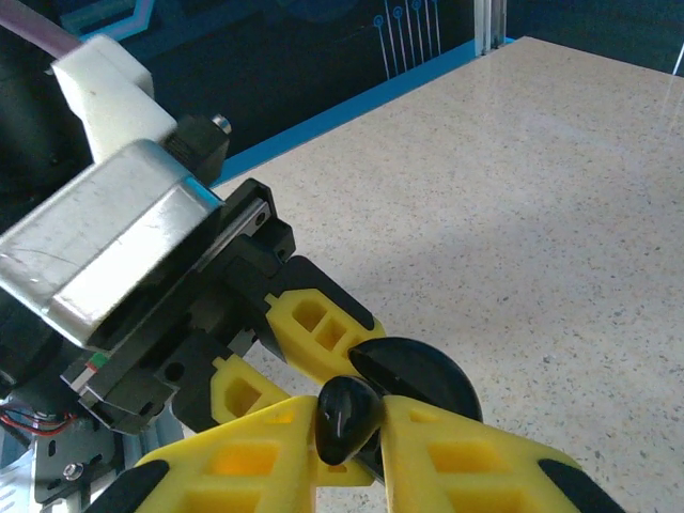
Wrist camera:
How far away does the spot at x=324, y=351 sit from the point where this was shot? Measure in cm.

14.4 centimetres.

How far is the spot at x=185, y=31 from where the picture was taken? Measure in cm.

55.7 centimetres.

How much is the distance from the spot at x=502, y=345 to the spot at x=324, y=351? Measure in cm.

24.2 centimetres.

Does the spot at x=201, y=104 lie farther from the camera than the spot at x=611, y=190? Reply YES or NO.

YES.

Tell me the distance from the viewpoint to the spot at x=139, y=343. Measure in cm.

13.3 centimetres.

